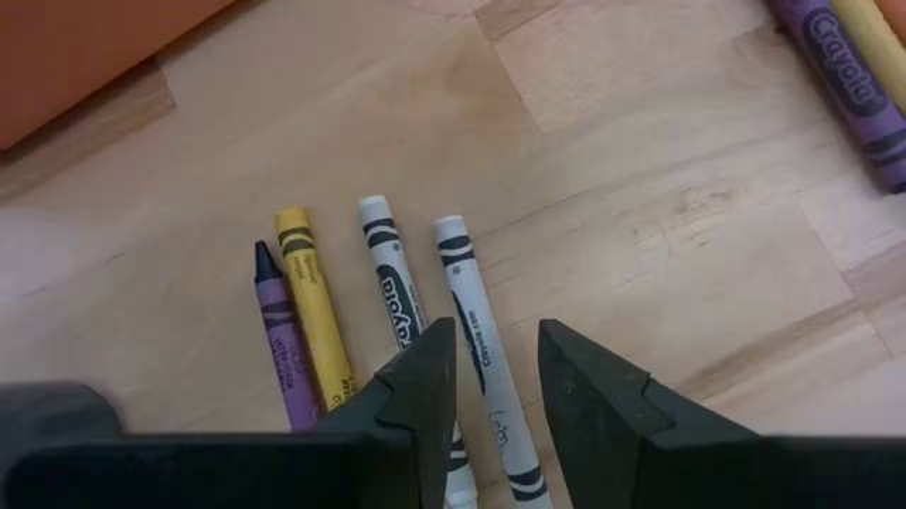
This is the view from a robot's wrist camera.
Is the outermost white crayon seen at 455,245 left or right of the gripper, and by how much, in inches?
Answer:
left 0.4 in
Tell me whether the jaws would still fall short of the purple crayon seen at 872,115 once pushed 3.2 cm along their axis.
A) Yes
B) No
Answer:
B
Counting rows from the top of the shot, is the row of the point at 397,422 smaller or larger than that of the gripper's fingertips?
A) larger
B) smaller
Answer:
A
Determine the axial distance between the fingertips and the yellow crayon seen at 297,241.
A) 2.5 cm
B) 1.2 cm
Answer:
A
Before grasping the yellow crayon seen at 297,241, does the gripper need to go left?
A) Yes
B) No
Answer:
A
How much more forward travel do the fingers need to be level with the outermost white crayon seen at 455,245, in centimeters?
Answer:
1.9 cm
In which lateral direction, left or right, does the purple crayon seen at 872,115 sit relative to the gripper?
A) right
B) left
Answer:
A
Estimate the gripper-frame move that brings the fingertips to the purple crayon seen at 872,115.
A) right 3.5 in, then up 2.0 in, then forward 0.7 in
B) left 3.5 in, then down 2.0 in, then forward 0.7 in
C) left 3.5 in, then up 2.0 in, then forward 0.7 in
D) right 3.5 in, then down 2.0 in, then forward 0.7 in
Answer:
A
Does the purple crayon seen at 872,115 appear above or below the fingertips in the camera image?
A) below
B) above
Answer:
B
